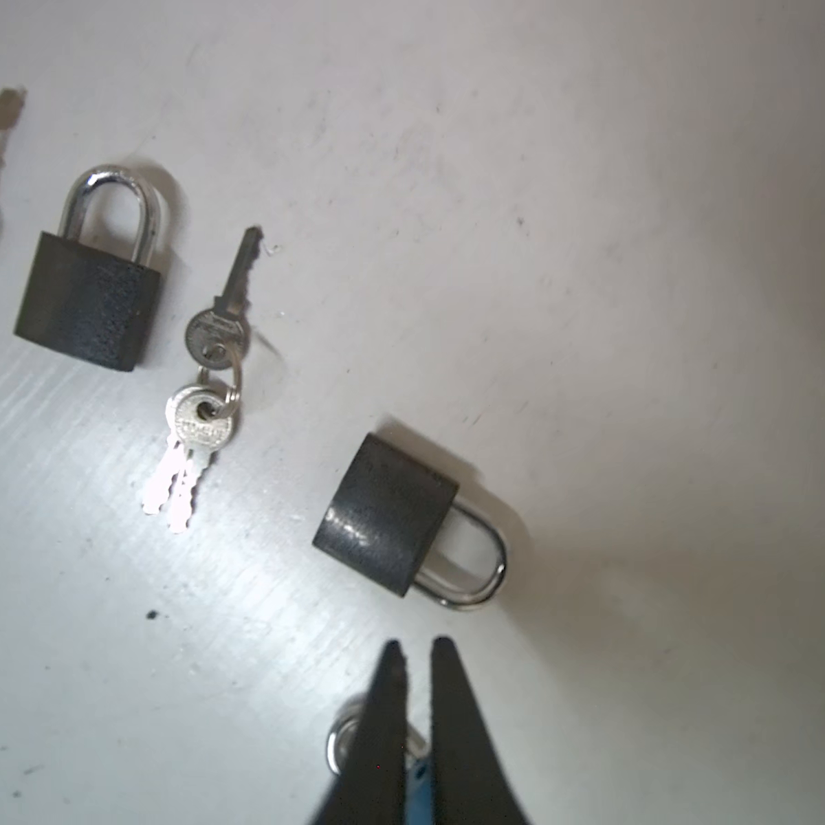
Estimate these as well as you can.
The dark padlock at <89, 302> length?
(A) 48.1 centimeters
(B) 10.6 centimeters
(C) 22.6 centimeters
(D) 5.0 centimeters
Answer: (D) 5.0 centimeters
